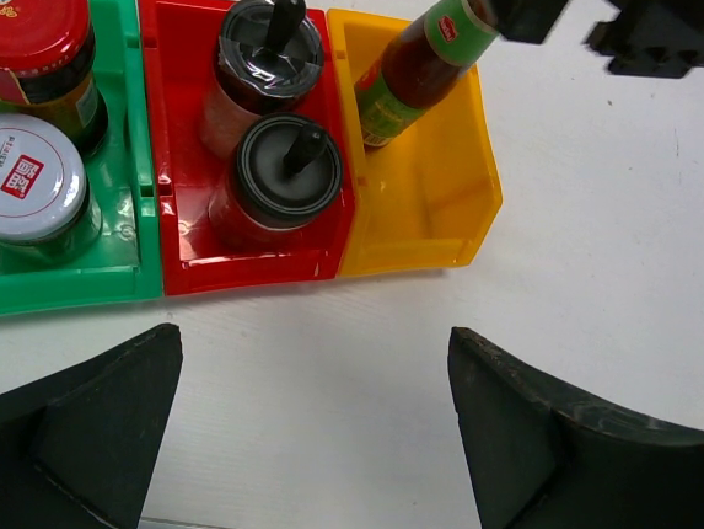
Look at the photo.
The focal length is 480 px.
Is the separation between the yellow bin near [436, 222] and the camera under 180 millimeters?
No
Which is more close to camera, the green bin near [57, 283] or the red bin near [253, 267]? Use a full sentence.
Out of the green bin near [57, 283] and the red bin near [253, 267], closest to the camera is the green bin.
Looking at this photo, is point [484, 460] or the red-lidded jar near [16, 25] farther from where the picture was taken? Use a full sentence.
Measured from the camera, the farther of point [484, 460] and the red-lidded jar near [16, 25] is the red-lidded jar near [16, 25].
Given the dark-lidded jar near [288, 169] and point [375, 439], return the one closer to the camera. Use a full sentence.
Looking at the dark-lidded jar near [288, 169] and point [375, 439], the camera sits closer to the dark-lidded jar near [288, 169].
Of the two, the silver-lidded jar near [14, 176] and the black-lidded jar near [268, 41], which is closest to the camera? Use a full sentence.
When the silver-lidded jar near [14, 176] and the black-lidded jar near [268, 41] are compared by distance to the camera, the closer is the silver-lidded jar.
